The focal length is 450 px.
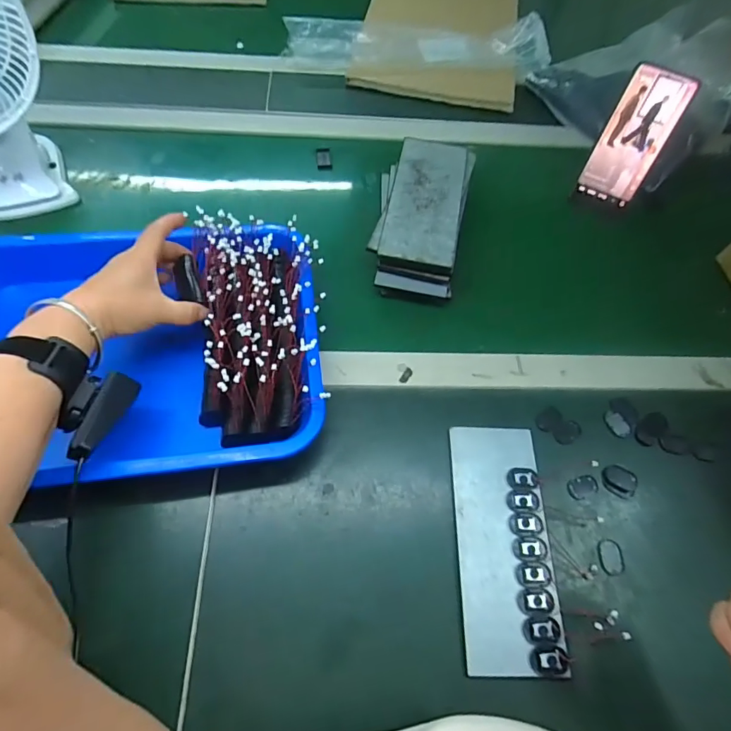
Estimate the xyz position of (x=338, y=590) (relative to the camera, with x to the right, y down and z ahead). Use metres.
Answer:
(-0.022, 0.184, 0.365)

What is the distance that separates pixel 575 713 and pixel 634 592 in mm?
108

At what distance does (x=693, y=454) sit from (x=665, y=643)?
0.567ft

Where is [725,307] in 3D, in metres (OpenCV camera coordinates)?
(0.422, -0.068, 0.524)

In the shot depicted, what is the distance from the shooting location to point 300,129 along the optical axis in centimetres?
60.4

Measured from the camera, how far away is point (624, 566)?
38.4cm

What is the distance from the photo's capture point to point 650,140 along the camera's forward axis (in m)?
0.553

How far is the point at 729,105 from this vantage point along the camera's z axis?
0.657 metres

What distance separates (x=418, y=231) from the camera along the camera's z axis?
0.493 m

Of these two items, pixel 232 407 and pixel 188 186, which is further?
pixel 188 186

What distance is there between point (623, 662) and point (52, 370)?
0.481 meters

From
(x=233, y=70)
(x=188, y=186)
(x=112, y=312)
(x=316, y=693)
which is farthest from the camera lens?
(x=233, y=70)

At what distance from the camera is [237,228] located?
0.441 m

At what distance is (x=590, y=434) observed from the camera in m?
0.440

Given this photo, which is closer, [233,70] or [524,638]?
[524,638]

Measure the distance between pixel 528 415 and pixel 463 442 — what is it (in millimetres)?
77

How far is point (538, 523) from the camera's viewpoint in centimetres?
39.0

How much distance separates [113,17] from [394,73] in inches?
21.58

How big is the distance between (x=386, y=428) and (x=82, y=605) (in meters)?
0.276

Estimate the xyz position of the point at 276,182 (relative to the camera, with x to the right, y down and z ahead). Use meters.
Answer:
(-0.118, -0.243, 0.593)

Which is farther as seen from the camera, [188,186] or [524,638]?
[188,186]

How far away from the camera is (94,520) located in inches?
13.65

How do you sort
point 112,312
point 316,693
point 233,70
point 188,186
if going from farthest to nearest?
point 233,70, point 188,186, point 112,312, point 316,693
